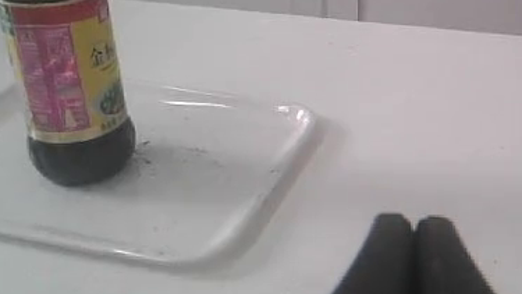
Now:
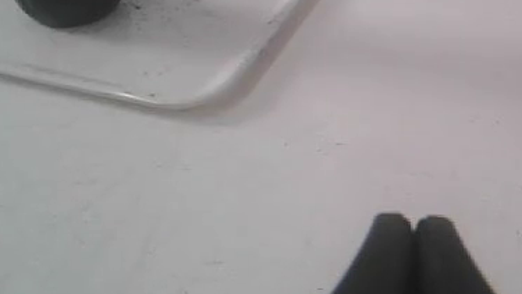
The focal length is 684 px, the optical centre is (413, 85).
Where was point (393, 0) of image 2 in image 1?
[390, 140]
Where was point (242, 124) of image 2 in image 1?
[246, 278]
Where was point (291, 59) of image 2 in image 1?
[293, 206]
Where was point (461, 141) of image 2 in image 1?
hidden
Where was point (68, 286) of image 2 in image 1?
out of view
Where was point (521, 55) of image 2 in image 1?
[514, 191]
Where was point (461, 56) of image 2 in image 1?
[456, 195]
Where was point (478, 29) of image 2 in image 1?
[472, 166]
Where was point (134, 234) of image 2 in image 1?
out of view
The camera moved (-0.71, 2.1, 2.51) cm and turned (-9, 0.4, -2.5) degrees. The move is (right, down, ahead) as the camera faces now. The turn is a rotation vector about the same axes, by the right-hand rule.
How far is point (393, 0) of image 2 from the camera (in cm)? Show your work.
In image 1: (390, 140)
Lens distortion: small
Corrected for the turn = (390, 140) rotated by (9, -0.4, 2.5) degrees = (385, 31)
Shift in y = 31 - 0 = 31 px
Pixels from centre = 31 - 85 = -54 px
Depth = (focal length * move down - pixels from centre * move ahead) / shift = (684 * 2.1 - (-54) * 2.51) / 31 = (1436.4 - (-135.54)) / 31 = 1571.94 / 31 = 50.7 cm
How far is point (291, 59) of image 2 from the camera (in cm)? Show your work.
In image 1: (293, 206)
Lens distortion: small
Corrected for the turn = (293, 206) rotated by (9, -0.4, 2.5) degrees = (287, 92)
Shift in y = 92 - 59 = 33 px
Pixels from centre = 92 - 85 = 7 px
Depth = (focal length * move down - pixels from centre * move ahead) / shift = (684 * 2.1 - 7 * 2.51) / 33 = (1436.4 - 17.57) / 33 = 1418.83 / 33 = 43.0 cm
